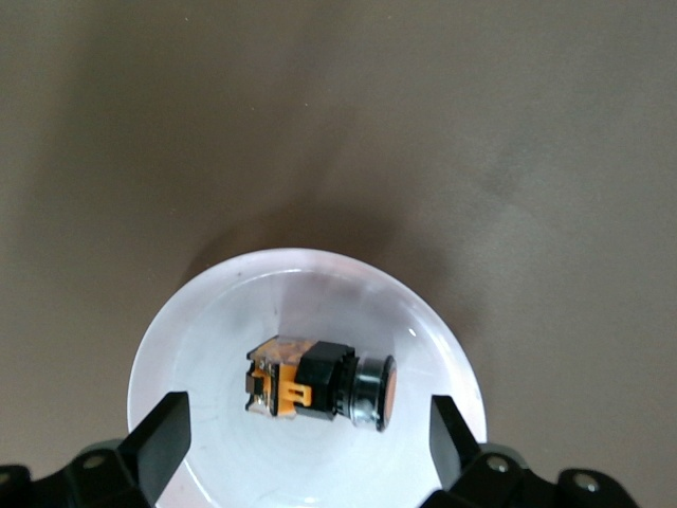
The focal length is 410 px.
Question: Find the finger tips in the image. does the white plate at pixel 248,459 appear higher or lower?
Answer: lower

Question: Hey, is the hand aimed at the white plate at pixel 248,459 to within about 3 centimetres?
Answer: nope

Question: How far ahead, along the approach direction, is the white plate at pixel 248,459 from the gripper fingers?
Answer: about 0.059 metres

